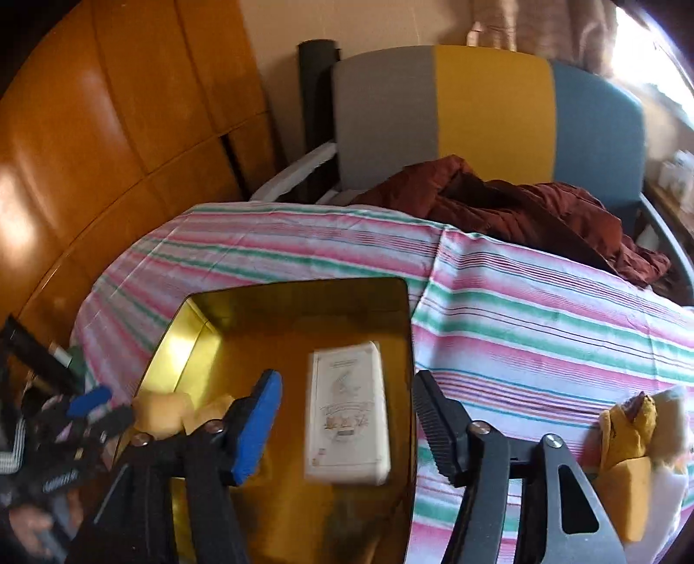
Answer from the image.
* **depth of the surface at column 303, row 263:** 37.7 cm
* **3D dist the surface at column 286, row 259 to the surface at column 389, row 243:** 15.4 cm
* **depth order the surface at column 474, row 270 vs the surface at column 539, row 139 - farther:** the surface at column 539, row 139
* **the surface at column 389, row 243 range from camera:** 36.7 cm
